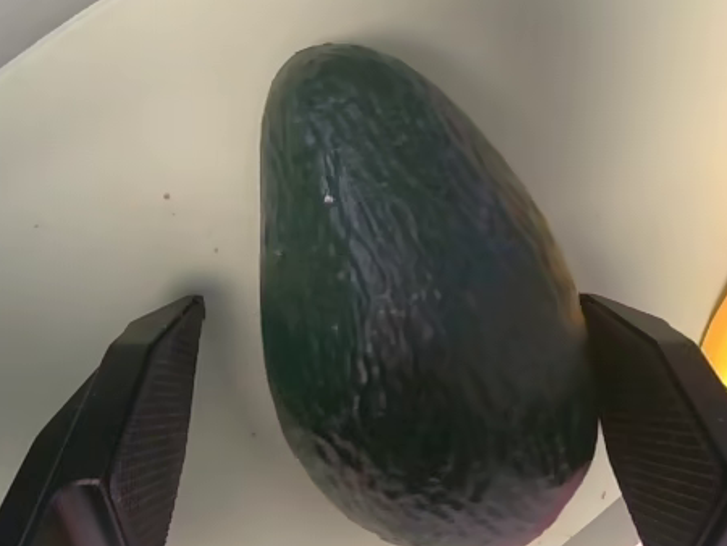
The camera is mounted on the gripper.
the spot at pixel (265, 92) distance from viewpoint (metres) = 0.132
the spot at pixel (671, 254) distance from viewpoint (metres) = 0.185
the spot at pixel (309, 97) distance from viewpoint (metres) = 0.103
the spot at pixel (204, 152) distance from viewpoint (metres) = 0.131
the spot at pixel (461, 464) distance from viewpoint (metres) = 0.097
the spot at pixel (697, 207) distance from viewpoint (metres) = 0.184
